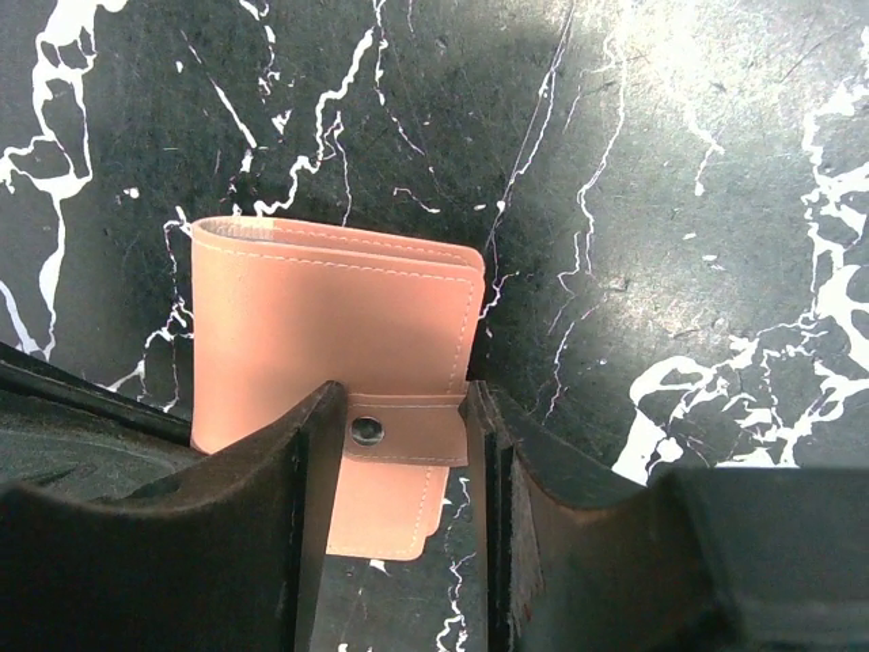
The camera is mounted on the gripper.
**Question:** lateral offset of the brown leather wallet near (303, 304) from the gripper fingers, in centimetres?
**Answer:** 2.5 centimetres to the left

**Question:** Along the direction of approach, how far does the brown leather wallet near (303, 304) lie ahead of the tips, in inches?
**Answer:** 0.4 inches

